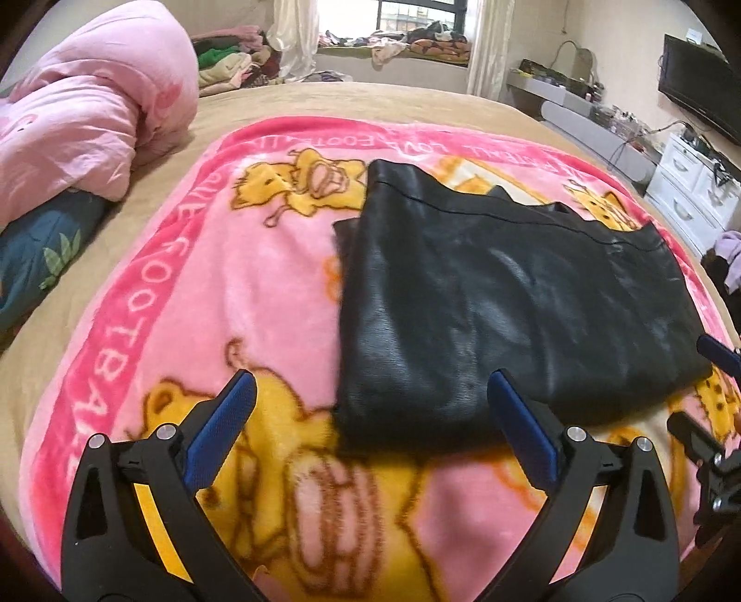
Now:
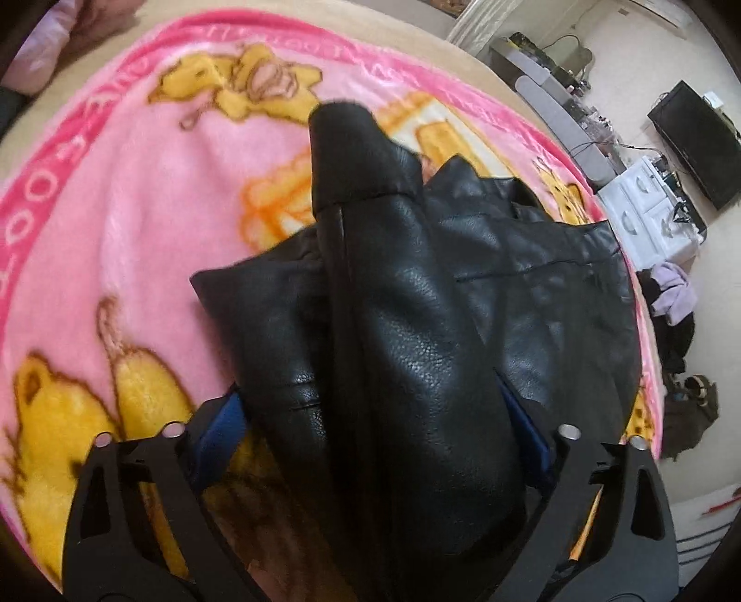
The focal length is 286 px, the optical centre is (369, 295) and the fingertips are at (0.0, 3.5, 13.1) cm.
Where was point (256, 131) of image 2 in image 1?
[325, 222]
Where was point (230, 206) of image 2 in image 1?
[317, 277]
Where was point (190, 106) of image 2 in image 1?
[269, 209]
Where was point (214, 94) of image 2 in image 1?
[285, 197]
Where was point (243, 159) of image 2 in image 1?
[321, 244]
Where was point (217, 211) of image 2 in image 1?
[308, 281]
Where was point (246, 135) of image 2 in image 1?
[318, 226]
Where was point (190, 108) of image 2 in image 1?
[269, 210]
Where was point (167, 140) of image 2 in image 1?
[258, 236]
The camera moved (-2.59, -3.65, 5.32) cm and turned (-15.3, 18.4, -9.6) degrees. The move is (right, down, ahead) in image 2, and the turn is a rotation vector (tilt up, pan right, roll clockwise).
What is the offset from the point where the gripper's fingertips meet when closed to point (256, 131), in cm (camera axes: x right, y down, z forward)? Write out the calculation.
Match in image 1: (325, 222)
Lens distortion: too large to triangulate
Estimated depth: about 18.9 cm
Right of the camera: about -9.1 cm
Down from the camera: about -13.2 cm
Offset = (right, down, depth) - fingertips = (-9.1, -13.2, 18.9) - (0.0, 3.5, 13.1) = (-9.1, -16.7, 5.8) cm
Between the fingers? no
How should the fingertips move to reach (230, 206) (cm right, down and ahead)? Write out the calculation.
Match in image 1: (317, 277)
Lens distortion: too large to triangulate
Estimated depth: about 15.3 cm
Right of the camera: about -8.4 cm
Down from the camera: about -5.4 cm
Offset = (right, down, depth) - fingertips = (-8.4, -5.4, 15.3) - (0.0, 3.5, 13.1) = (-8.4, -8.9, 2.2) cm
Between the fingers? no
